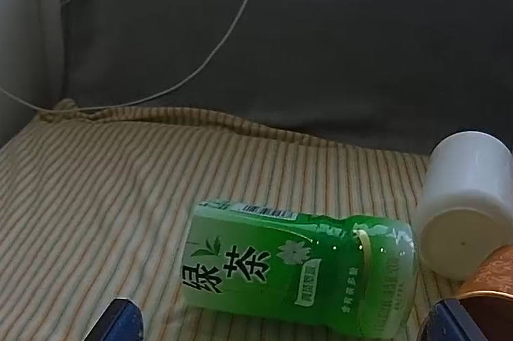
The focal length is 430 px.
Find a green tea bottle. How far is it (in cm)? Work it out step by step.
Location: (253, 261)
Edges: (185, 248), (413, 283)
Apparent size = sqrt((413 - 185)**2 + (283 - 248)**2) = 231 px
Real size ~ 11.4 cm
Distance from the camera = focal length * real size / apparent size = 430 * 11.4 / 231 = 21.2 cm
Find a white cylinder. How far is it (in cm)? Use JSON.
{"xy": [465, 214], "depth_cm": 24.2}
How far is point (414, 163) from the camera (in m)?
0.409
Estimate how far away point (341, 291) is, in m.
0.199
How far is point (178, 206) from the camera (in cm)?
31.6
